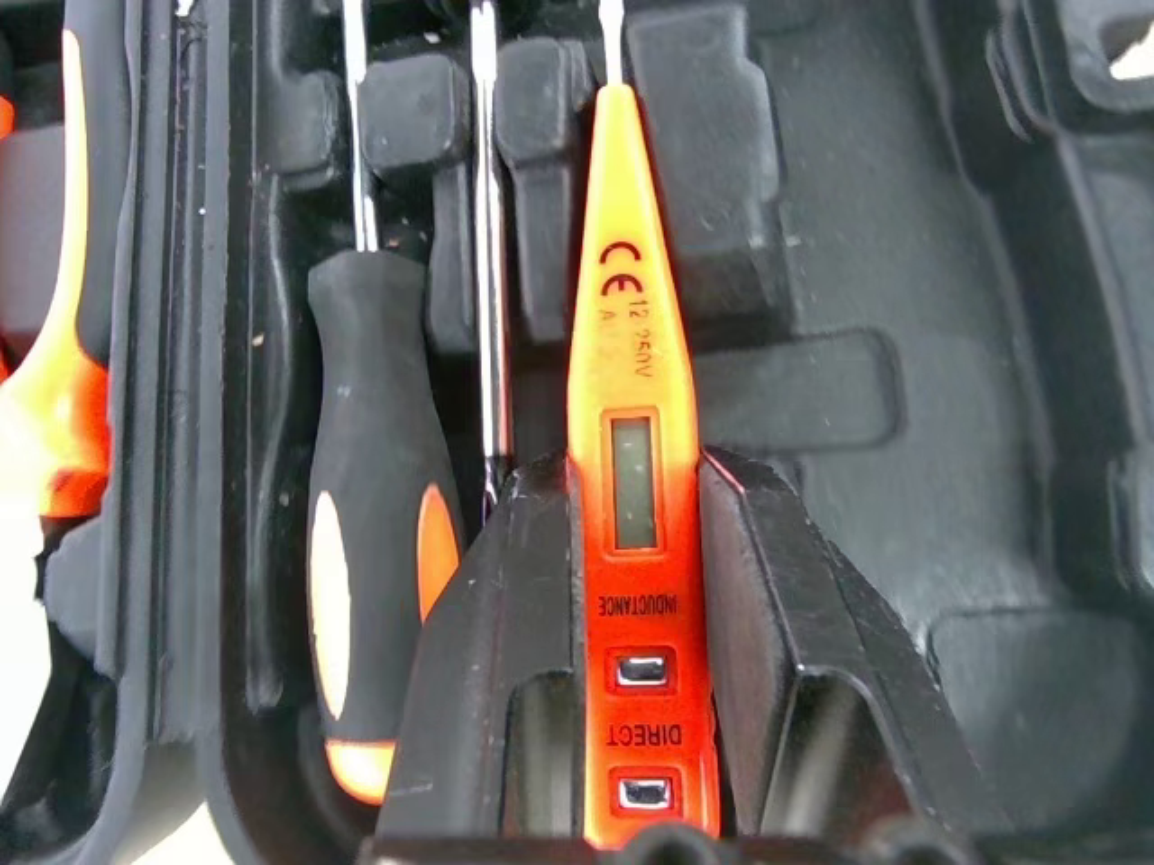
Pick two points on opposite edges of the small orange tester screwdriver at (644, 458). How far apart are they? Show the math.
Physical size ~ 1.7 cm
Endpoints: (569, 462), (698, 456)
Size in pixels = sqrt((698 - 569)**2 + (462 - 456)**2) = 129 px
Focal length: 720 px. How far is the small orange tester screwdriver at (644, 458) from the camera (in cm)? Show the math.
Distance = focal length * physical size / size in pixels = 720 * 1.7 / 129 = 9.5 cm
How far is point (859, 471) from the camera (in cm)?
10.8
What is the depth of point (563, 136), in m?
0.11
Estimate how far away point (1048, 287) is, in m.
0.10
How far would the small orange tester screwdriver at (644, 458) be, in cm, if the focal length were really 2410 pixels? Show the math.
Distance = focal length * physical size / size in pixels = 2410 * 1.7 / 129 = 31.8 cm
